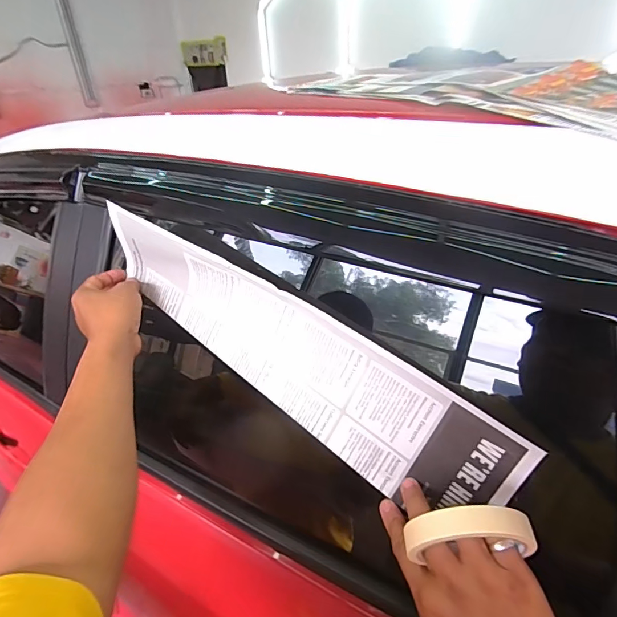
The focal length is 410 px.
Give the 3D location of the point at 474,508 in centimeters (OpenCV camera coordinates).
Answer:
(12.1, 14.5, 29.6)

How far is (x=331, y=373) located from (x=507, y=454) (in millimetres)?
172

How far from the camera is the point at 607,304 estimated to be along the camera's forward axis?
1.703ft

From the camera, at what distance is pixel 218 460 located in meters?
0.93

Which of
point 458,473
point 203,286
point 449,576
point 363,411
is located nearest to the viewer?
point 449,576

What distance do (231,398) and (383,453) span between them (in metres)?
0.64

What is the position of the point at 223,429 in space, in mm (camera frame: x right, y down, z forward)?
(-201, 286, 960)

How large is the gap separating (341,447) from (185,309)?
0.26 metres

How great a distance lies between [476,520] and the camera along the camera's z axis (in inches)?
11.52

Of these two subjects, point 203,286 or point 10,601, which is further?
point 203,286

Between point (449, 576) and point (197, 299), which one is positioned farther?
point (197, 299)

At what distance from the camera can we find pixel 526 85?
1.547 feet

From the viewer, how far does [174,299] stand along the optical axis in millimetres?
534

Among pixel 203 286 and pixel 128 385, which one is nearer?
pixel 128 385

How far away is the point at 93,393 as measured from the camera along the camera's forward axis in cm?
40.7

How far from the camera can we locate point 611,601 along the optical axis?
1.005 ft

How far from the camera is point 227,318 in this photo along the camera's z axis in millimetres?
485

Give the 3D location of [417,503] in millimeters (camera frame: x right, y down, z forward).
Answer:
(95, 170, 355)

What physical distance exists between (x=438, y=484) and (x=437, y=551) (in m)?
0.06

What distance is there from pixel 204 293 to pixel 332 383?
0.645 ft

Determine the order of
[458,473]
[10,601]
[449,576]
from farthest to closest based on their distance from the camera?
[458,473], [449,576], [10,601]

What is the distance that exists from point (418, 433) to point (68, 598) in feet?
0.95

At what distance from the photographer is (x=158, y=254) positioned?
1.705ft
